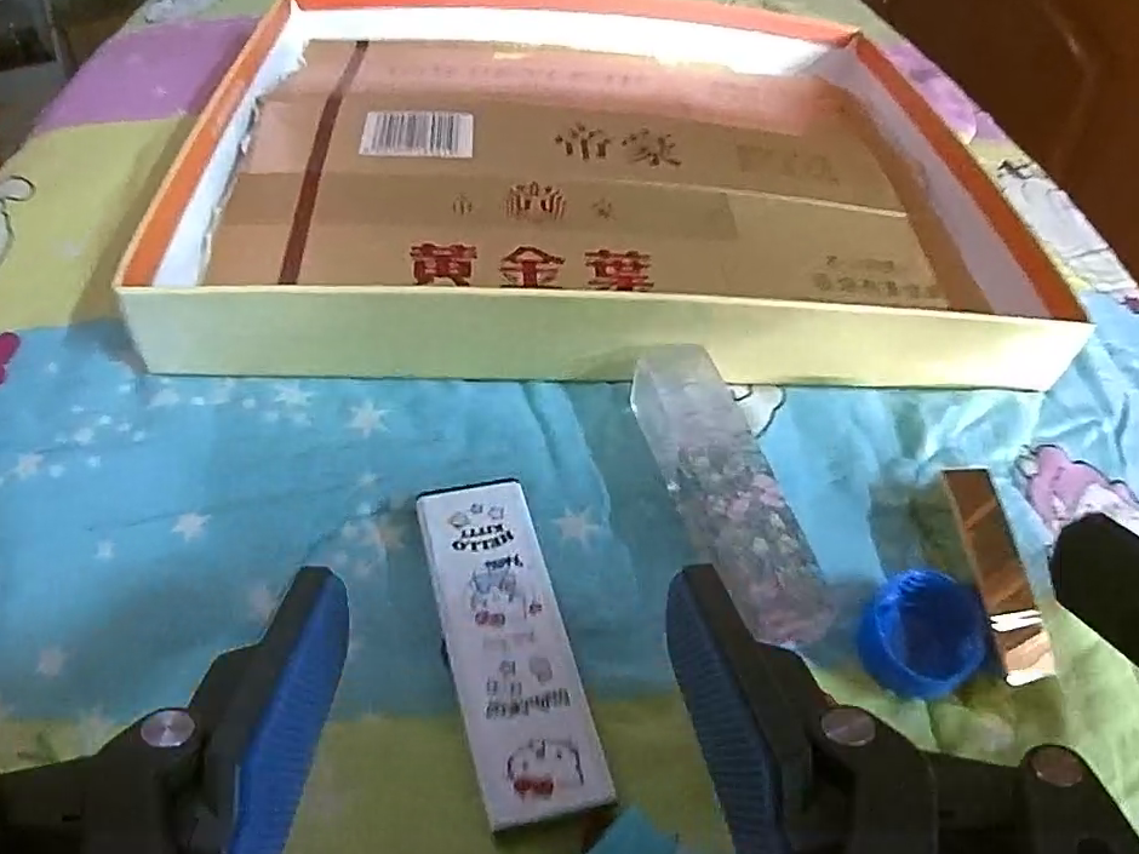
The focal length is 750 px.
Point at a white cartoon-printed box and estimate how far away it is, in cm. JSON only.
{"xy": [516, 659], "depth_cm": 14.3}
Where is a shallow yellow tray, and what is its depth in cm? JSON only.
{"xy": [593, 338], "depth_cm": 18.9}
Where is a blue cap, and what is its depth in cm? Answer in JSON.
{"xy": [926, 641], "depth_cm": 15.1}
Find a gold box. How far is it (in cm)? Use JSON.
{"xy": [992, 574], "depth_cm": 14.9}
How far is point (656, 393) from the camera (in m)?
0.183
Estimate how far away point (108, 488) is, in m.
0.170
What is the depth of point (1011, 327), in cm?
18.8
